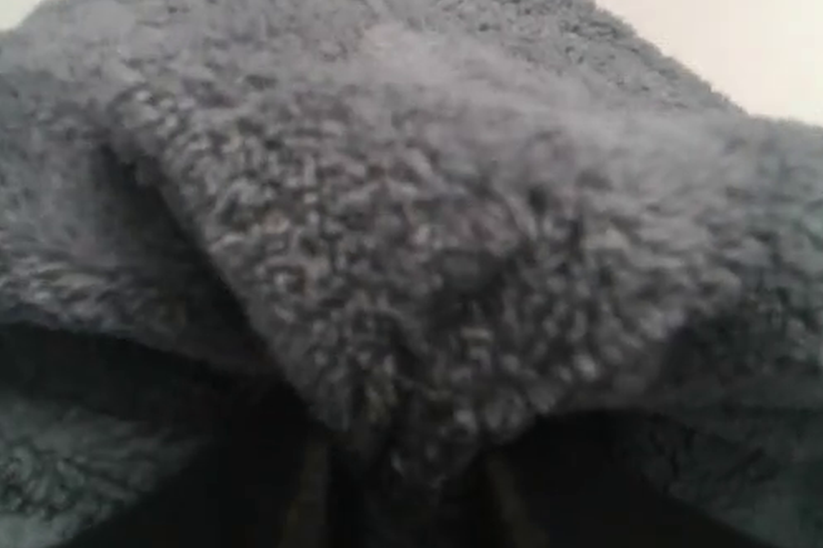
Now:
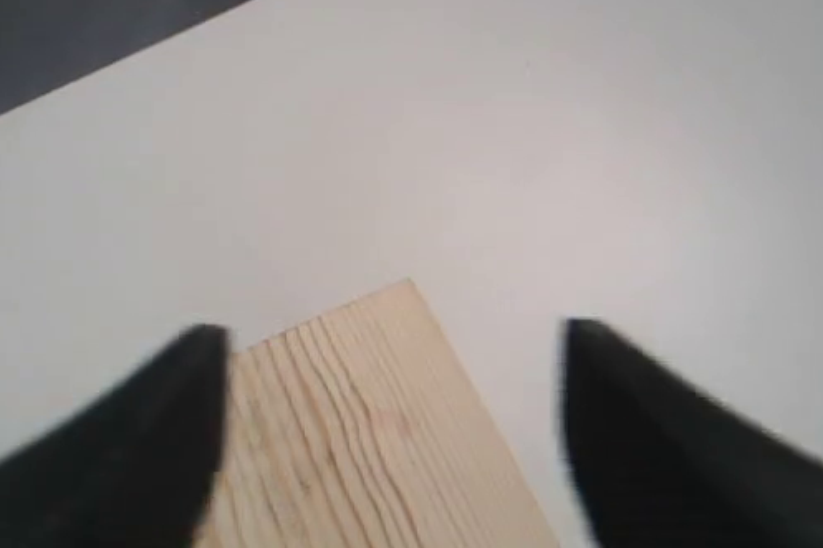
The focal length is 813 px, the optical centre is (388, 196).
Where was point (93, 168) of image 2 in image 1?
out of view
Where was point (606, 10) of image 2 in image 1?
out of view
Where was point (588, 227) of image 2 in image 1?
out of view
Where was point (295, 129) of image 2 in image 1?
out of view
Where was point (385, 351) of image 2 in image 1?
out of view
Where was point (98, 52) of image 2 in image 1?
out of view
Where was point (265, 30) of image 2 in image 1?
out of view
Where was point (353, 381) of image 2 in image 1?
out of view
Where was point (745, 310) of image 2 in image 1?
out of view
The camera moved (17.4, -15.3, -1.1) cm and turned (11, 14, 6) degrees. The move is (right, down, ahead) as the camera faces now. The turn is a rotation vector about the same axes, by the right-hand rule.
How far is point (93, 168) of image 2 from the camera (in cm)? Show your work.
Same point in image 1: out of view, so can't triangulate
Estimated depth ≈ 35.4 cm
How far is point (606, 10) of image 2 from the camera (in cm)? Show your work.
Same point in image 1: out of view, so can't triangulate
Estimated depth ≈ 38.9 cm
